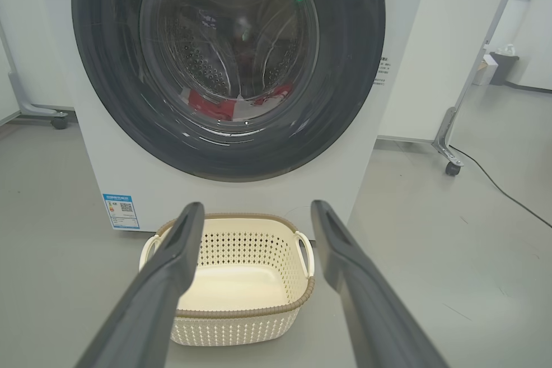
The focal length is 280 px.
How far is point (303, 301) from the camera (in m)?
0.405
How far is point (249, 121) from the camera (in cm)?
51.4
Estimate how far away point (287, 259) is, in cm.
54.9
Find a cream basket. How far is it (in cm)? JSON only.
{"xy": [249, 291], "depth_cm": 55.2}
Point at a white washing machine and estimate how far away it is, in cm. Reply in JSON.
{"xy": [229, 60], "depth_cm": 51.7}
